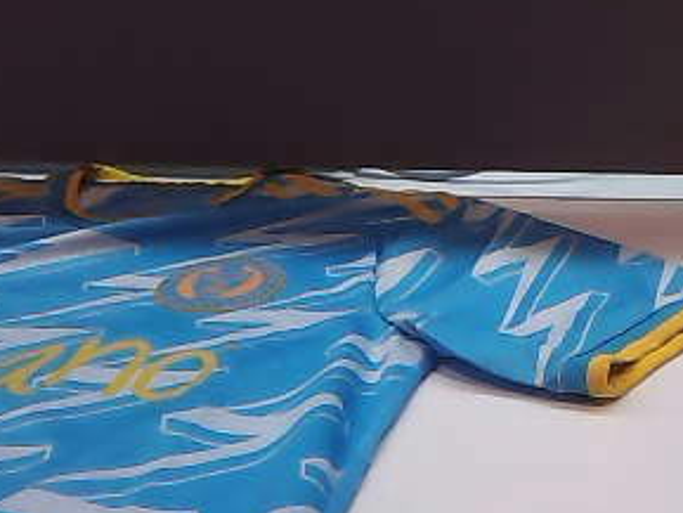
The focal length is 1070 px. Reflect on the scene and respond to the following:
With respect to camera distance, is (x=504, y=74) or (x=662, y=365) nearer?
(x=662, y=365)

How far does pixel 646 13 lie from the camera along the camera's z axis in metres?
0.66

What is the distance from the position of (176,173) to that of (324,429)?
405 millimetres

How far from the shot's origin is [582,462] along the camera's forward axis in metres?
0.44

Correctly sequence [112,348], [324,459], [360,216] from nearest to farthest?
[324,459], [112,348], [360,216]

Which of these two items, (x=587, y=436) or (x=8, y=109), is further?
(x=8, y=109)

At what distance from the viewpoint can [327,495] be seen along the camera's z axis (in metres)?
0.43

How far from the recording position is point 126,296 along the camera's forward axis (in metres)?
0.64

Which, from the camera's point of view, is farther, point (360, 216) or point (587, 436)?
point (360, 216)

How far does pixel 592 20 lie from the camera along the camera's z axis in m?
0.67

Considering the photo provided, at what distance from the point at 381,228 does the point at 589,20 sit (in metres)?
0.19

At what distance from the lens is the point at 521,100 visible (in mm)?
704

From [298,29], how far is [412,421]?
0.32 metres

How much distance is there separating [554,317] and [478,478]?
16.1 centimetres

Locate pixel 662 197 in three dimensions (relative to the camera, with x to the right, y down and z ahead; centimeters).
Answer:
(23.2, -4.4, 76.1)

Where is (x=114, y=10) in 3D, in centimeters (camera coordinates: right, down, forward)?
(-14.4, -15.8, 73.8)

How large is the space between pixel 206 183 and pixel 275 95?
112mm

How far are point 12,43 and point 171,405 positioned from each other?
0.36 meters

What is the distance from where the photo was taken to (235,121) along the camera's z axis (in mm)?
759

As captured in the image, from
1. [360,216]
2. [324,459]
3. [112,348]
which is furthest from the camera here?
[360,216]

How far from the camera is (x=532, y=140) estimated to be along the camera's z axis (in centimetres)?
71.5

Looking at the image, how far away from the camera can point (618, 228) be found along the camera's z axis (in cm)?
70.8

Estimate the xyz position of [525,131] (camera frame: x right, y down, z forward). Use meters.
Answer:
(0.122, -0.084, 0.714)
